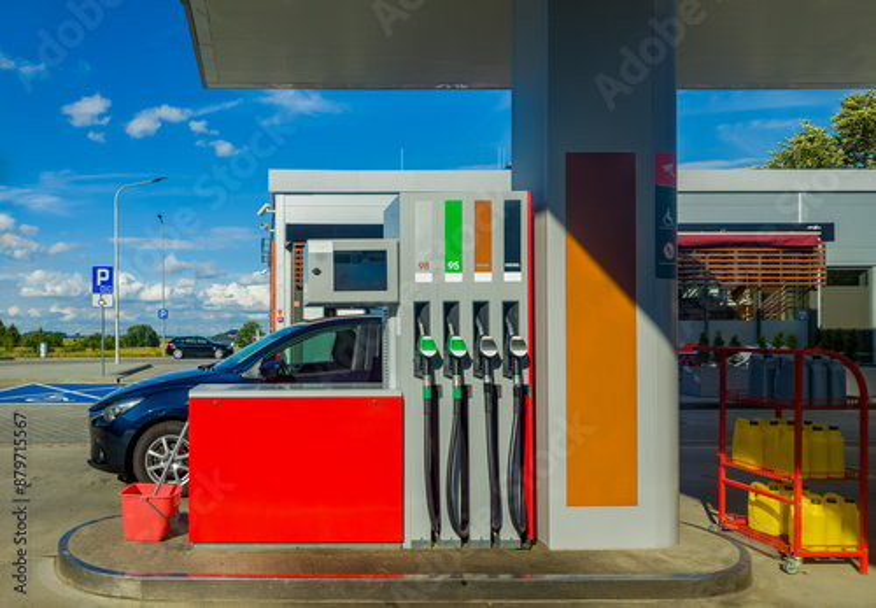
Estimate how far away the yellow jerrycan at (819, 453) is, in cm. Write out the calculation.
Opposite edges: (817, 423), (820, 477)
True span ≈ 38.6 cm
Span in the image = √((820 - 817)² + (477 - 423)²) = 54 px
Focal length ≈ 740 px
Distance from the camera = focal length × true span / span in the image = 740 × 38.6 / 54 = 529.0 cm
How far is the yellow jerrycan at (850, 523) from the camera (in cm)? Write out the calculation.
Opposite edges: (850, 499), (850, 547)
True span ≈ 33.5 cm
Span in the image = 547 - 499 = 48 px
Distance from the camera = focal length × true span / span in the image = 740 × 33.5 / 48 = 516.5 cm
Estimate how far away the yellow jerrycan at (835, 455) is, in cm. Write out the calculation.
Opposite edges: (835, 426), (837, 478)
True span ≈ 37.1 cm
Span in the image = √((837 - 835)² + (478 - 426)²) = 52 px
Distance from the camera = focal length × true span / span in the image = 740 × 37.1 / 52 = 528.0 cm
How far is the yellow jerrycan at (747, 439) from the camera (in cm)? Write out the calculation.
Opposite edges: (747, 419), (747, 465)
True span ≈ 35.3 cm
Span in the image = 465 - 419 = 46 px
Distance from the camera = focal length × true span / span in the image = 740 × 35.3 / 46 = 567.9 cm
